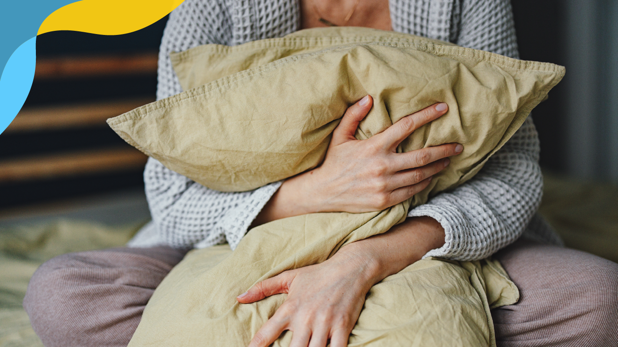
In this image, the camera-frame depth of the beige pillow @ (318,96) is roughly 0.533 metres.
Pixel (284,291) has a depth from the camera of 0.519 metres.
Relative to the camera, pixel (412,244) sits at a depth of 0.565 metres.
